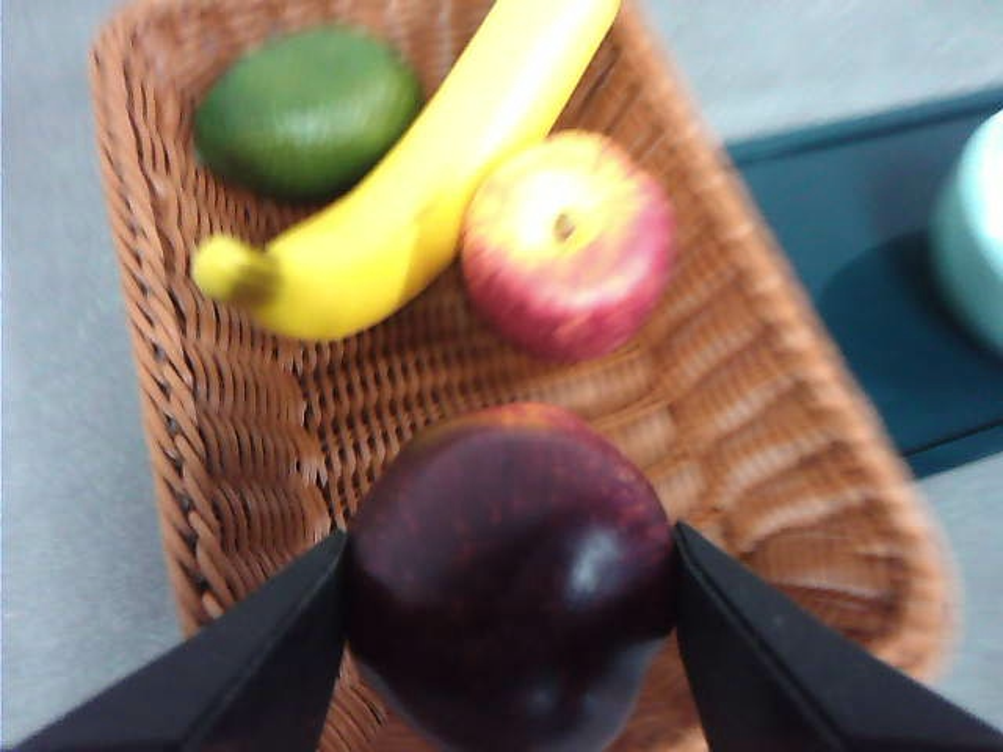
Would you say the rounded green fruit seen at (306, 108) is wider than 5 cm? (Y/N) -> Y
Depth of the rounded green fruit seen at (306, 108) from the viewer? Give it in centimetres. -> 24.0 cm
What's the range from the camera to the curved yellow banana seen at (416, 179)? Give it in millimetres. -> 237 mm
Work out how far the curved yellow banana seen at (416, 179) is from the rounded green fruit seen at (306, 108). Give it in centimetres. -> 4.5 cm
